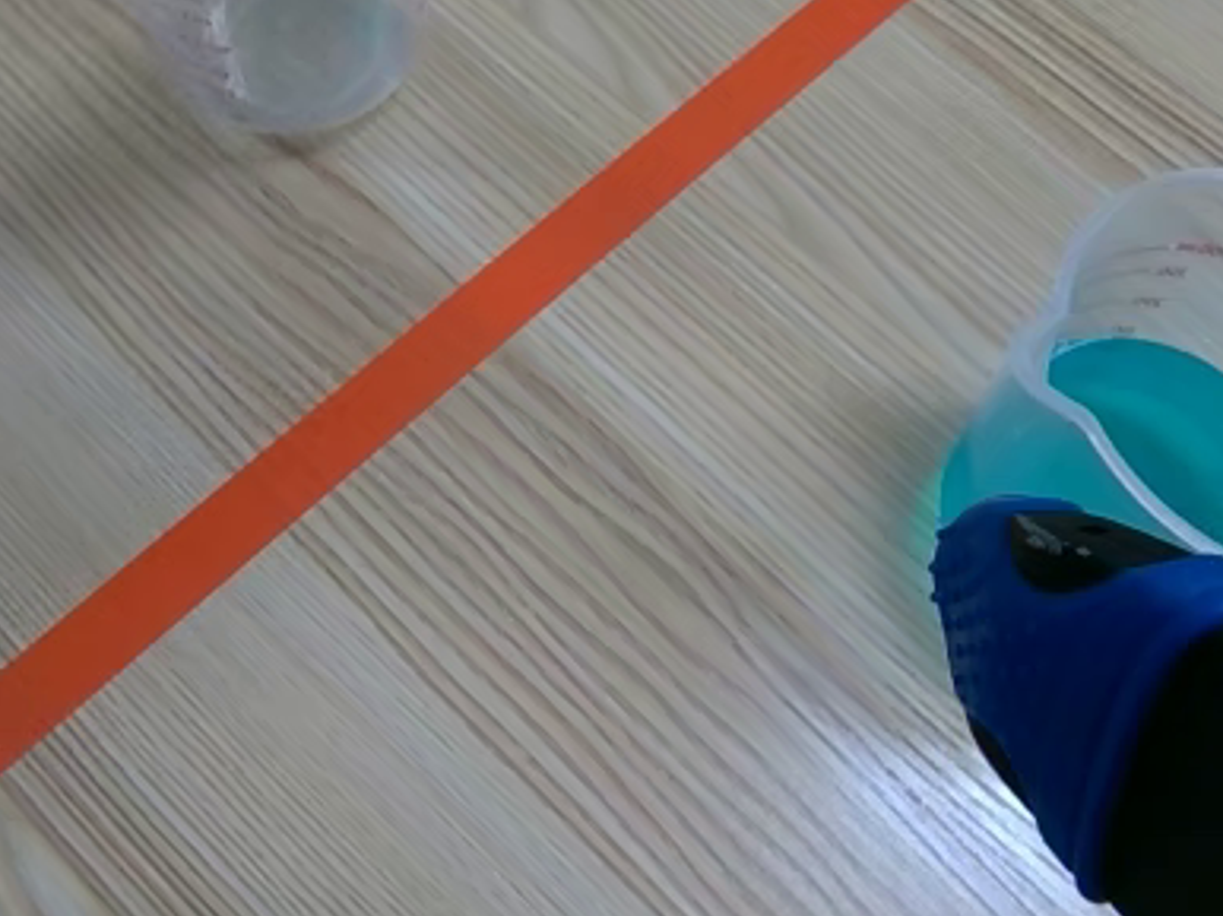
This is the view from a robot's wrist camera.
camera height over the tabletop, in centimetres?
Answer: About 30.1 cm.
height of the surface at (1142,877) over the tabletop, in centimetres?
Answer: About 20.8 cm.
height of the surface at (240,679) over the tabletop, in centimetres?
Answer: About 0.0 cm.
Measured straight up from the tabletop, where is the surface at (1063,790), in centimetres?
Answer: About 20.5 cm.
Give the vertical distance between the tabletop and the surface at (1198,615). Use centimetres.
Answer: About 22.1 cm.
